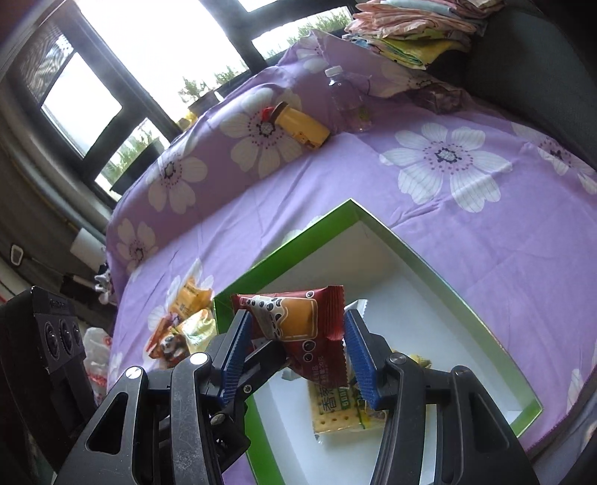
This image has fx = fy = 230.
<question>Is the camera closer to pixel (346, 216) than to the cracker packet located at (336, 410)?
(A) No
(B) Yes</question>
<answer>A</answer>
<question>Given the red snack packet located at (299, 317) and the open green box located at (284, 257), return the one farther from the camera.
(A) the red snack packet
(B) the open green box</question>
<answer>B</answer>
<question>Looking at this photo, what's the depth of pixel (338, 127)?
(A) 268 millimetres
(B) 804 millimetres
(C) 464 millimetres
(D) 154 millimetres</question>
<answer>C</answer>
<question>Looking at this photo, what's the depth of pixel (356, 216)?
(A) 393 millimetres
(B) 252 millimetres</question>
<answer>B</answer>
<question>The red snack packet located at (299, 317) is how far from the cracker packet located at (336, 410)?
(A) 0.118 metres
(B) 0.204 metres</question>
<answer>A</answer>
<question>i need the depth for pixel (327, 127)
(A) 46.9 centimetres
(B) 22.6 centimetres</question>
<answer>A</answer>
